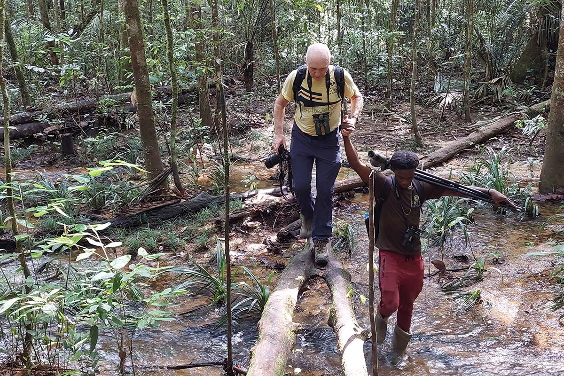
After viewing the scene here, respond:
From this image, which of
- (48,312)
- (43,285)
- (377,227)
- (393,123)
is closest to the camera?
(48,312)

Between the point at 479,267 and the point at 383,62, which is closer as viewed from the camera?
the point at 479,267

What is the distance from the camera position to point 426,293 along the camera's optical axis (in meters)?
4.46

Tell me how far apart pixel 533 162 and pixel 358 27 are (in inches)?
415

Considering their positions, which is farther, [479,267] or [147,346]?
[479,267]

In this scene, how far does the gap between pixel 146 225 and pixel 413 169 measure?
13.9 ft

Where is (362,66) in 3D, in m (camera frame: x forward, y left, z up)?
(15.27, -2.97, 4.49)

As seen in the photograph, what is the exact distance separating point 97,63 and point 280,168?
9.65m

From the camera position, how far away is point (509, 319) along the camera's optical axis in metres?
3.82

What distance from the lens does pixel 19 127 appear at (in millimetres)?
9898

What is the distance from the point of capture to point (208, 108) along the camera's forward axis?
1000cm

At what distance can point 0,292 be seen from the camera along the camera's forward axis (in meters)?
3.16

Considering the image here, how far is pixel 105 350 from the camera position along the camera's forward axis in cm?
347

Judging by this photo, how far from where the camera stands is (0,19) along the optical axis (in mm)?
3256

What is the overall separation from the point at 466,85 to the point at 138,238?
8.26 meters

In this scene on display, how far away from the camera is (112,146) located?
9773 mm

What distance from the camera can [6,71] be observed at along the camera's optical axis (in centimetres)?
1276

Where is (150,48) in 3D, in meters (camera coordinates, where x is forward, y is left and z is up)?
(10.38, 3.33, 3.52)

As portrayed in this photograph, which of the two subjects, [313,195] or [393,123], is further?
[393,123]

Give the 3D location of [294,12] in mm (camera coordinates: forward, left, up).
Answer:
(10617, -333, 4517)

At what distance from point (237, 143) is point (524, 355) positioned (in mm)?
8112

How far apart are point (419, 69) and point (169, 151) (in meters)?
9.79

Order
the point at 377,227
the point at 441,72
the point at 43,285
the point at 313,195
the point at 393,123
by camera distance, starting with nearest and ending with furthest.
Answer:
the point at 43,285, the point at 377,227, the point at 313,195, the point at 393,123, the point at 441,72
